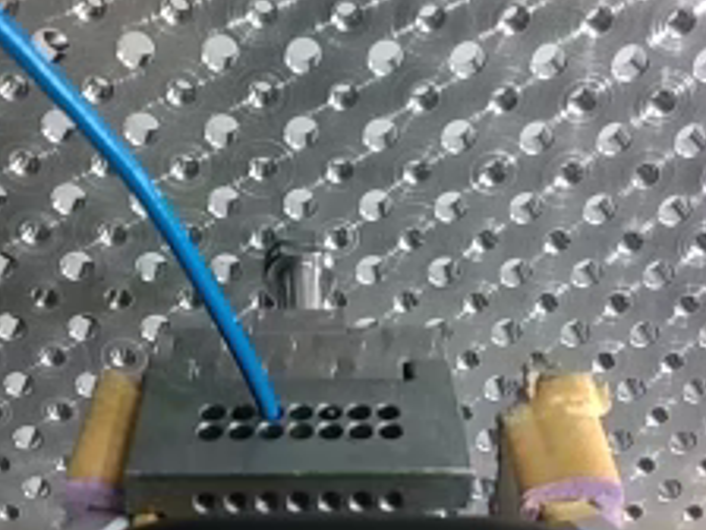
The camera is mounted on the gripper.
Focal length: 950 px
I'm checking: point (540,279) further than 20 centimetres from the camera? Yes.
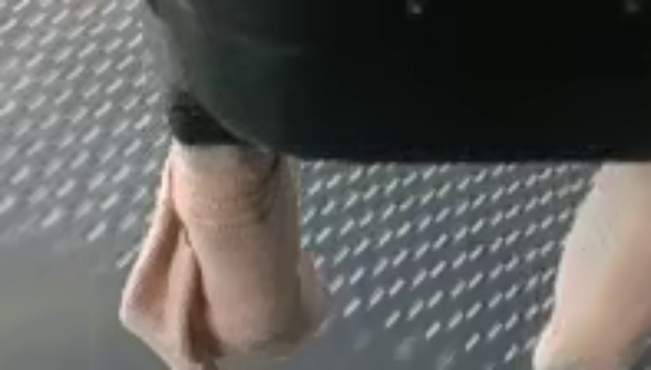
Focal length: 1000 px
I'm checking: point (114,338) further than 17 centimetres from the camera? Yes.
